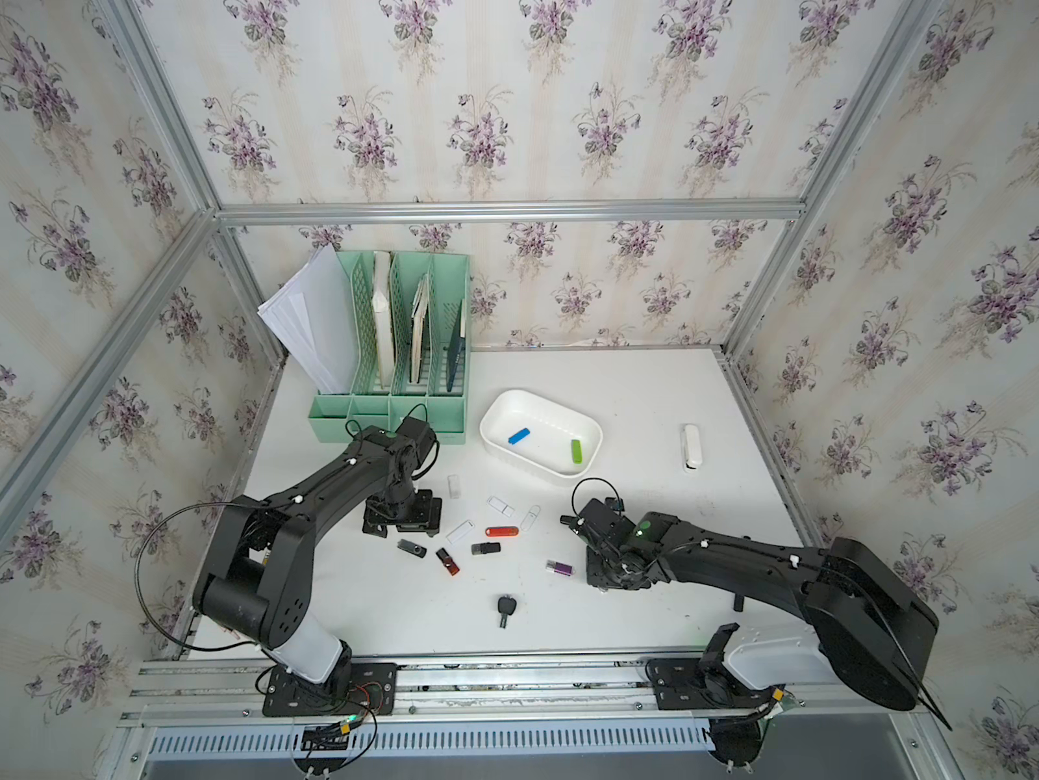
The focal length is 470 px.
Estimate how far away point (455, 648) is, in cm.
78.7
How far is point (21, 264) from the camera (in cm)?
60.0
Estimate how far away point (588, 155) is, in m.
0.924
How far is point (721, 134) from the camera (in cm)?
89.1
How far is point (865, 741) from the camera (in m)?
0.711
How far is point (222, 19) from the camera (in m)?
0.739
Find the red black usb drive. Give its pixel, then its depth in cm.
(445, 558), 87.7 cm
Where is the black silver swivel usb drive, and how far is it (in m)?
(418, 550), 0.887 m
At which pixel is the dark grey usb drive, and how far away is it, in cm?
(482, 548), 89.7 cm
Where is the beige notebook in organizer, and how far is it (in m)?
(419, 305), 1.023 m
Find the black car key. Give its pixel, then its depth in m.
(506, 604), 0.801 m
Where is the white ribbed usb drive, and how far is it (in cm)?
(500, 506), 94.7 cm
